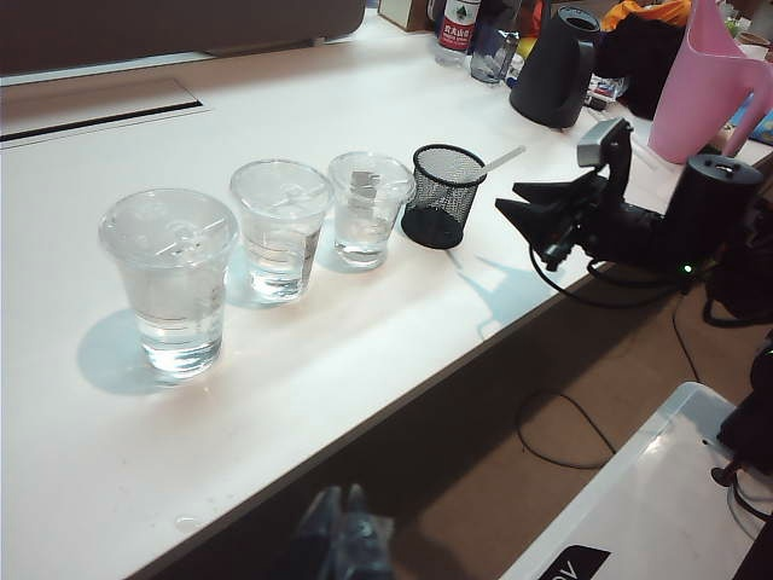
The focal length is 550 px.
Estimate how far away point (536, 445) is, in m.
1.433
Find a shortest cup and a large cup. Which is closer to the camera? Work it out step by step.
Shortest cup: at (375, 184), depth: about 57.6 cm
Large cup: at (170, 238), depth: about 40.5 cm
Depths: 40.5 < 57.6
Closer to the camera: large cup
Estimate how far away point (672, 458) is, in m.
0.555
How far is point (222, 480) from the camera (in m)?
0.431
